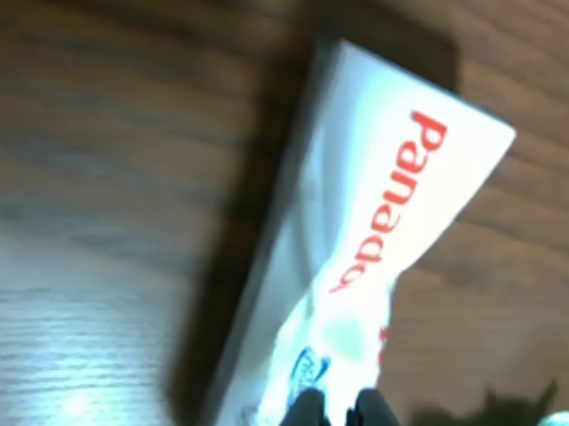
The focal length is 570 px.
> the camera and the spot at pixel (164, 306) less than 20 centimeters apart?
yes
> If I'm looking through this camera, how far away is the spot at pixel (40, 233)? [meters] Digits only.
0.132
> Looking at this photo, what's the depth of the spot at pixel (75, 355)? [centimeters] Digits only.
14.5
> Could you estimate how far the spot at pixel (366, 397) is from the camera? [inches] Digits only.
3.4
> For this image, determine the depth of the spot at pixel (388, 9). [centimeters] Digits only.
14.6
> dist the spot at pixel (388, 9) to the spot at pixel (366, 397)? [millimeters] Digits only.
102
